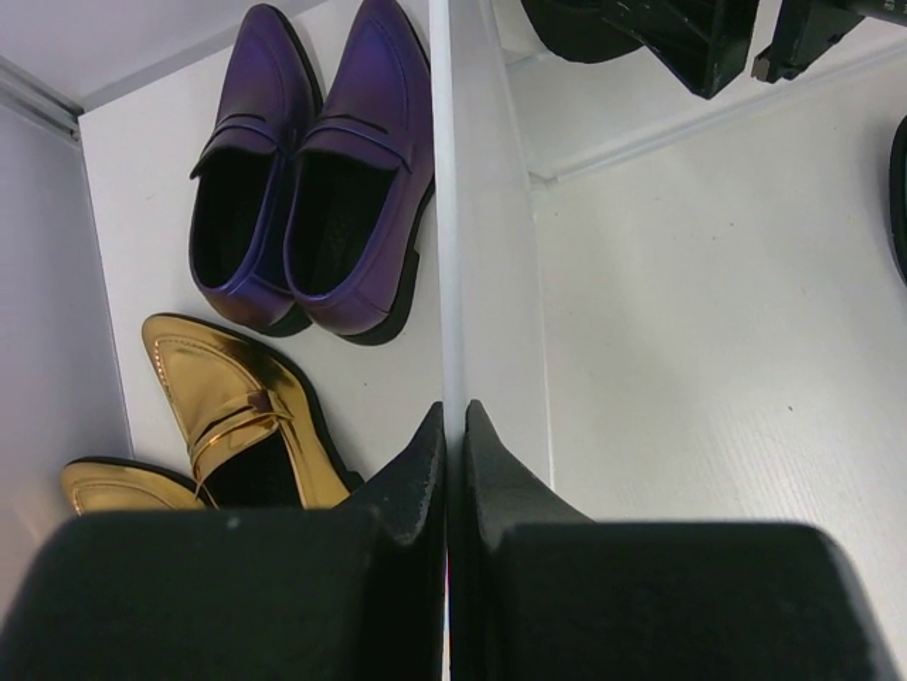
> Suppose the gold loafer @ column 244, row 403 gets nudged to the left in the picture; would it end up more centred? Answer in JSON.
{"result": "no"}
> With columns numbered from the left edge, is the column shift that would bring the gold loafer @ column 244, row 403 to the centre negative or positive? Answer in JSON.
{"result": "positive"}
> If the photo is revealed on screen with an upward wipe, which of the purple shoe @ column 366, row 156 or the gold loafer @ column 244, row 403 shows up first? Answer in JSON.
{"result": "the gold loafer"}
